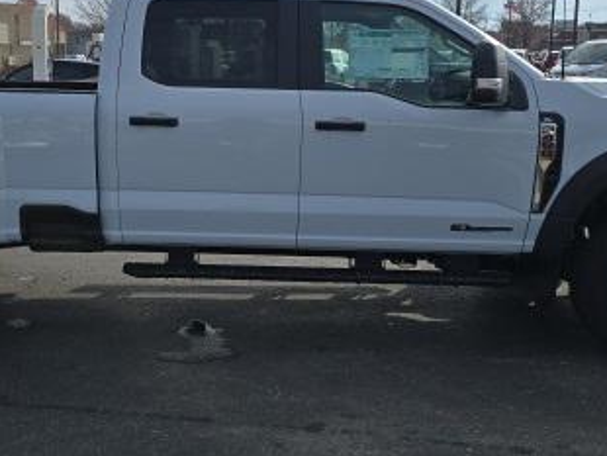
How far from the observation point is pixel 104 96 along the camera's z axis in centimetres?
513

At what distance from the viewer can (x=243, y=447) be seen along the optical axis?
428 centimetres

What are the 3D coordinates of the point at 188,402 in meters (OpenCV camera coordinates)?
(-0.57, 0.87, 4.78)

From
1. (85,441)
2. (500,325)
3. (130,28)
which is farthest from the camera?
(500,325)

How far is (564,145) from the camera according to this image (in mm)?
5294

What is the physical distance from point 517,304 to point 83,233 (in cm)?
318

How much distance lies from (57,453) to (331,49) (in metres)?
2.55

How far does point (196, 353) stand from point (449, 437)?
5.47ft

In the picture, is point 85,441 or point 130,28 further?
point 130,28

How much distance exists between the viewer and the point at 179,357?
5462 millimetres

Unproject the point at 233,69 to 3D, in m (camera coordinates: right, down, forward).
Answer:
(-0.38, -0.87, 5.22)

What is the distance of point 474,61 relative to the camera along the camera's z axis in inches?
198

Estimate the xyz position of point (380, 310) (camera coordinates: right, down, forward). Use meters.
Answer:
(0.51, 0.55, 6.54)

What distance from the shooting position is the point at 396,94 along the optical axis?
5.22m

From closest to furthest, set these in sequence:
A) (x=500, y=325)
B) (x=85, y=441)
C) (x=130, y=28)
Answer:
(x=85, y=441)
(x=130, y=28)
(x=500, y=325)

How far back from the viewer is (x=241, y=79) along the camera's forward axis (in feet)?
17.1

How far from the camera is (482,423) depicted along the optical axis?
466cm

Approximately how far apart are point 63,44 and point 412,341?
70954 millimetres

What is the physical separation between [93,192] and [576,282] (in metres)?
2.74

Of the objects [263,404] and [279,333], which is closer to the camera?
[263,404]

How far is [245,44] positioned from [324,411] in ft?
6.60

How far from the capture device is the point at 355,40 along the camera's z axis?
5.26 metres
